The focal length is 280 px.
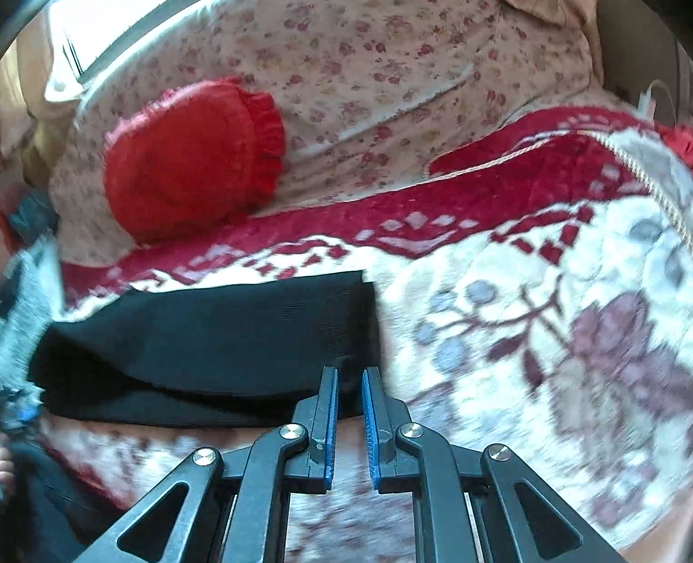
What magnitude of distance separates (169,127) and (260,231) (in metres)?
0.270

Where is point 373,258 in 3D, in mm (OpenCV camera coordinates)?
(25, -22, 267)

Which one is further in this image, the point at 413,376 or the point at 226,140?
the point at 226,140

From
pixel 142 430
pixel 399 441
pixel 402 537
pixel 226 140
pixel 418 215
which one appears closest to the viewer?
pixel 399 441

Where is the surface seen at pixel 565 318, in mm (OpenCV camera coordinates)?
(171, 25, 170)

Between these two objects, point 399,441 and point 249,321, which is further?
point 249,321

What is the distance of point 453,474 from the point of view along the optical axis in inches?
2.14

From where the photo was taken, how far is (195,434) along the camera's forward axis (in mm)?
183

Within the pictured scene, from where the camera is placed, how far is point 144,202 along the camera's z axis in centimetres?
41.7

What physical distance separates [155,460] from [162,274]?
26.9cm

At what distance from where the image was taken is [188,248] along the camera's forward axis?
39.0cm

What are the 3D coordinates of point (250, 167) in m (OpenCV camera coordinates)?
(-0.157, -0.190, 0.419)

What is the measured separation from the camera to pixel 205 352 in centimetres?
19.7

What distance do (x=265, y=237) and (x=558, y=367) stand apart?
1.095 feet

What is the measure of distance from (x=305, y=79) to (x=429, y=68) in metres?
0.231

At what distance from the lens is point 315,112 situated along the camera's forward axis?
0.439m

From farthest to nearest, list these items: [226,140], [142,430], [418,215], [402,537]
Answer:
1. [226,140]
2. [418,215]
3. [142,430]
4. [402,537]

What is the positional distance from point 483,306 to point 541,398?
0.272 ft

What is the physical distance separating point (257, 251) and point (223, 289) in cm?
9.5

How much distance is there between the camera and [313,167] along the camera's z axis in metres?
0.471

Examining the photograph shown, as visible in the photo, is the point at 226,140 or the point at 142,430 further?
the point at 226,140

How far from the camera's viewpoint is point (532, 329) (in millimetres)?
172

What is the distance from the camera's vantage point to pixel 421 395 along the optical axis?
0.174m
